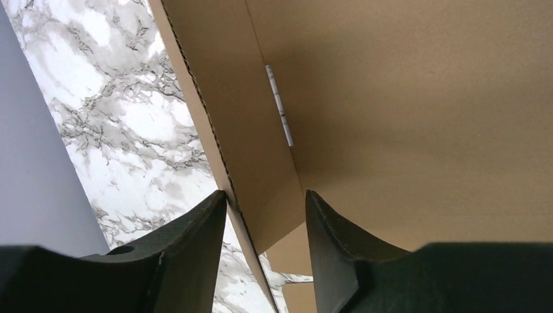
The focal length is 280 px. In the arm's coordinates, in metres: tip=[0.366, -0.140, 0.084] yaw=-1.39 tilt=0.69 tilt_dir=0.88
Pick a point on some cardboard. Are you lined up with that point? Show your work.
Cardboard: at (413, 78)
Spot straight below the gripper: (311, 156)
Error right in the picture ≈ 0.059 m
Error up in the picture ≈ 0.058 m
Picture right, in the arm's axes = (cos(yaw), sin(yaw)) = (cos(-1.39), sin(-1.39)) = (0.180, -0.984)
Picture up, in the arm's axes = (-sin(yaw), cos(yaw)) = (0.984, 0.180)
Move = error right × picture right + error up × picture up = 0.059 × (0.180, -0.984) + 0.058 × (0.984, 0.180) = (0.068, -0.048) m
Target = tip + move = (0.366, -0.140) + (0.068, -0.048) = (0.434, -0.188) m
Distance to move = √(0.068² + (-0.048)²) = 0.083 m
Lined up (within 0.02 m)? 0.083 ≥ 0.02, so no
